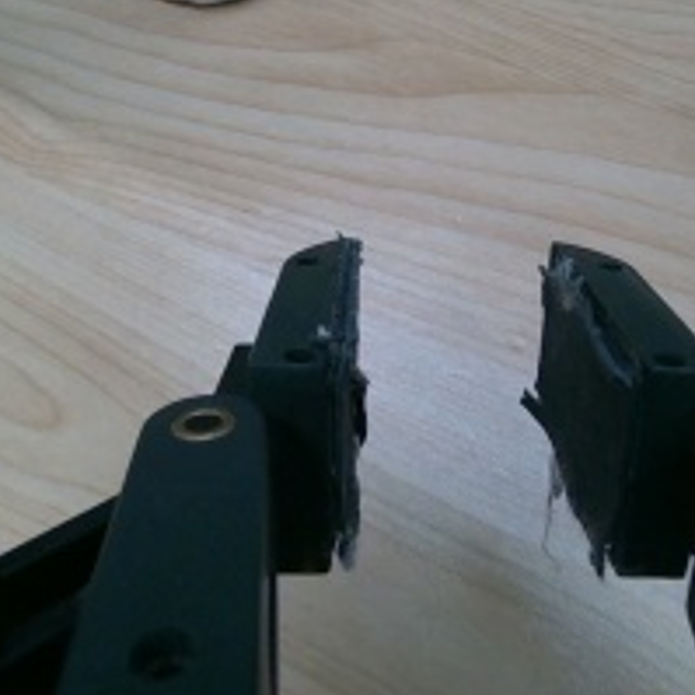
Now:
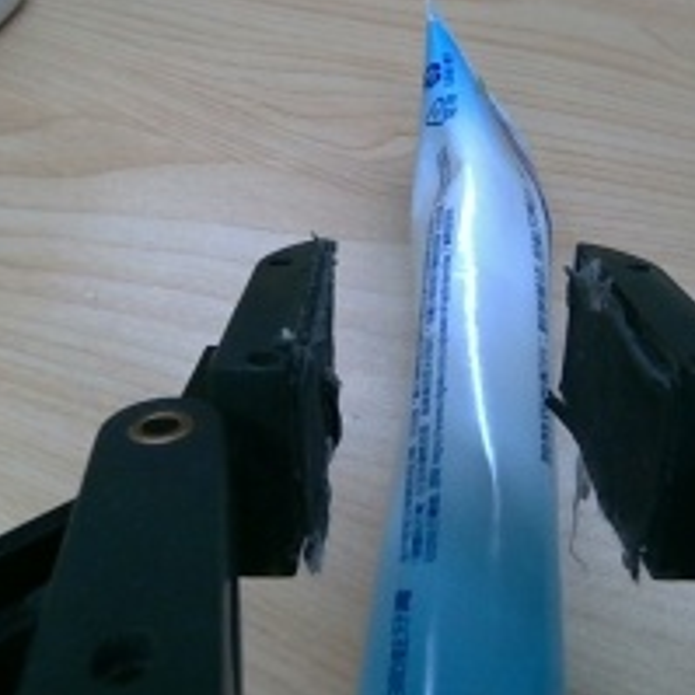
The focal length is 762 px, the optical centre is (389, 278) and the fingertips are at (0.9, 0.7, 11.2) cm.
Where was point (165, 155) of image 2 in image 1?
[513, 83]
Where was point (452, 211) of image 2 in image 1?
out of view
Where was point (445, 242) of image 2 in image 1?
out of view
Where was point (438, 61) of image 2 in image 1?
out of view
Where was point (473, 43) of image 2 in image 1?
out of view
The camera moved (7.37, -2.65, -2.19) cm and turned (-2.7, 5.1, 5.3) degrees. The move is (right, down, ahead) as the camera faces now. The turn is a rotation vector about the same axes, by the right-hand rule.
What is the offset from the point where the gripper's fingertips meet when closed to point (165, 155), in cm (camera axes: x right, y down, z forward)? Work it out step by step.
Same point in image 1: (513, 83)
Lens distortion: small
Without the rotation = (513, 83) rotated by (2.7, -5.1, -5.3) degrees = (425, 39)
Shift in x = 425 − 165 = 260 px
Pixels from centre = 425 − 389 = 36 px
Depth = (focal length × move right − pixels from centre × move ahead) ÷ shift = (762 × 7.37 − 36 × (-2.19)) ÷ 260 = (5615.94 − (-78.84)) ÷ 260 = 5694.78 ÷ 260 = 21.9 cm
Right of the camera = (x − centre x) × depth ÷ focal length = (165 − 389) × 21.9 ÷ 762 = -6.4 cm
Down from the camera = (y − centre y) × depth ÷ focal length = (155 − 278) × 21.9 ÷ 762 = -3.5 cm
From the fingertips = (right, down, depth) − fingertips = (-6.4, -3.5, 21.9) − (0.9, 0.7, 11.2) = (-7.3, -4.2, 10.7) cm
Between the fingers? no
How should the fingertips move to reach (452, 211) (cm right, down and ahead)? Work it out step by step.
Same point in image 1: out of view, so can't triangulate
Depth by eye ≈ 14.8 cm
Right of the camera = (x − centre x) × depth ÷ focal length = (452 − 389) × 14.8 ÷ 762 = 1.2 cm
Down from the camera = (y − centre y) × depth ÷ focal length = (211 − 278) × 14.8 ÷ 762 = -1.3 cm
From the fingertips = (right, down, depth) − fingertips = (1.2, -1.3, 14.8) − (0.9, 0.7, 11.2) = (0.3, -2.0, 3.6) cm
Between the fingers? no
